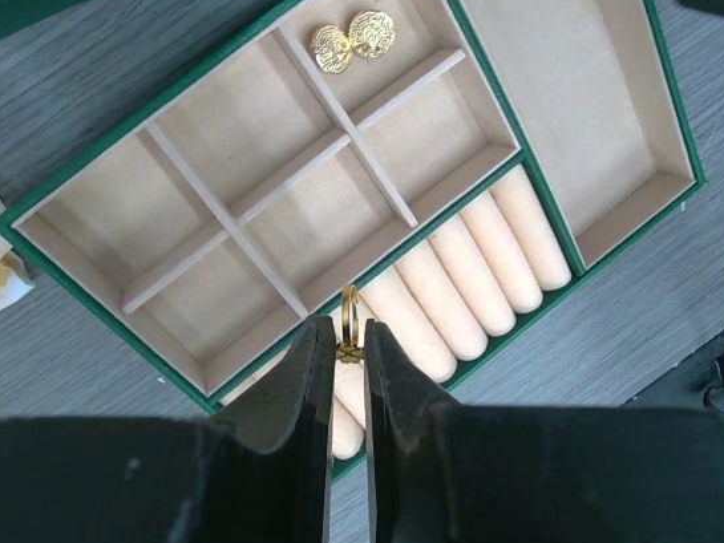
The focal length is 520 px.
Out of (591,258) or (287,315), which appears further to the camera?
(591,258)

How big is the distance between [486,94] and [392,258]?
0.215 ft

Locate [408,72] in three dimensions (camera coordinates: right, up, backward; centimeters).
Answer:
(1.6, 6.9, -18.0)

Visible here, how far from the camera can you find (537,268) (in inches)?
8.45

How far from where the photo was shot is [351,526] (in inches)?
10.18

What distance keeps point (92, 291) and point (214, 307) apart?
44mm

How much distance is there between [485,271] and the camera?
20.6 cm

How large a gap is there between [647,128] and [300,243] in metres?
0.16

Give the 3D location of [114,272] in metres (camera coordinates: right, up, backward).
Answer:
(-0.084, 0.000, -0.176)

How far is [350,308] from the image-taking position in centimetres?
14.0

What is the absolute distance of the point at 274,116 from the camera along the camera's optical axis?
0.17m

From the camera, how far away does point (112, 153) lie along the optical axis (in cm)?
16.2

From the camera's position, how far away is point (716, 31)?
0.22m

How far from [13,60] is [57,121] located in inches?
0.76

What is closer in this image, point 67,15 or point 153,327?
point 67,15

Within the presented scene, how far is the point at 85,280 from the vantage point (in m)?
0.16

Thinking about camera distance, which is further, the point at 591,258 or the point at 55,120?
the point at 591,258
